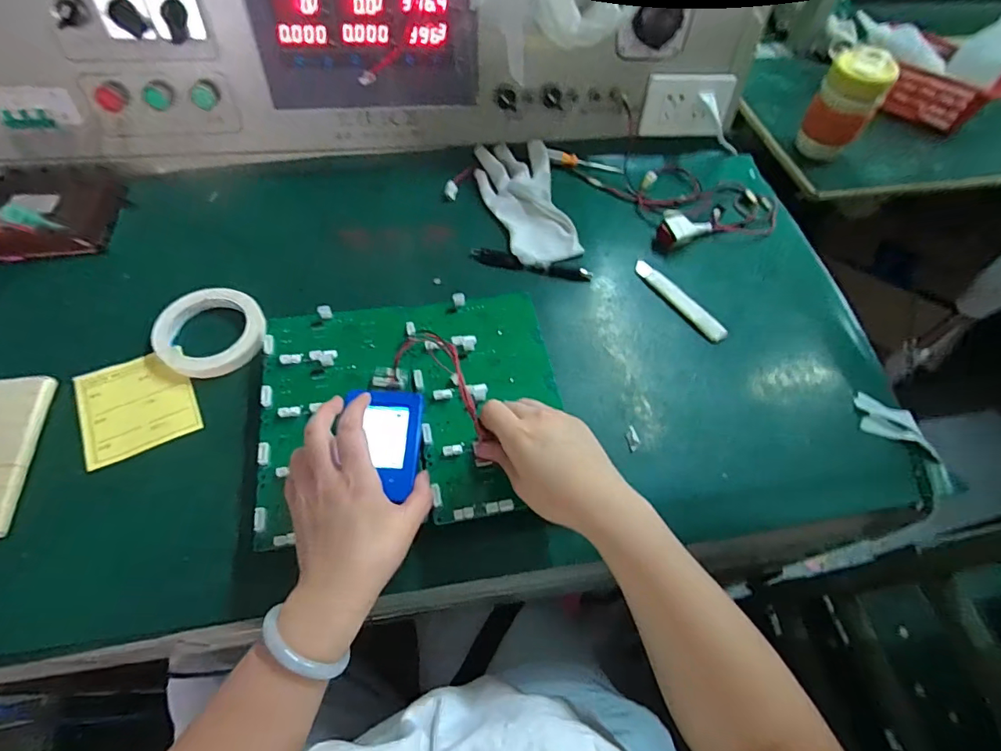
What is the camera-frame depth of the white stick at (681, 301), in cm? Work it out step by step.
Opposite edges: (635, 263), (723, 340)
Real span parallel to the image plane ≈ 13.9 cm
Apparent span = √((723 − 635)² + (340 − 263)²) = 117 px
Focal length ≈ 500 px
Distance from the camera = focal length × real span / apparent span = 500 × 13.9 / 117 = 59.4 cm
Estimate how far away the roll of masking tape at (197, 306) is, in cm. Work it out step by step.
Opposite edges: (150, 334), (266, 333)
Real span parallel to the image plane ≈ 12.0 cm
Apparent span = √((266 − 150)² + (334 − 333)²) = 116 px
Distance from the camera = focal length × real span / apparent span = 500 × 12.0 / 116 = 51.7 cm
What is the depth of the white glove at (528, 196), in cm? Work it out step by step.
Opposite edges: (501, 144), (546, 267)
Real span parallel to the image plane ≈ 17.2 cm
Apparent span = √((546 − 501)² + (267 − 144)²) = 131 px
Distance from the camera = focal length × real span / apparent span = 500 × 17.2 / 131 = 65.6 cm
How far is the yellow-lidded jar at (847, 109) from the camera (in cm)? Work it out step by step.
Opposite edges: (877, 48), (811, 159)
Real span parallel to the image plane ≈ 19.7 cm
Apparent span = √((877 − 811)² + (159 − 48)²) = 129 px
Distance from the camera = focal length × real span / apparent span = 500 × 19.7 / 129 = 76.4 cm
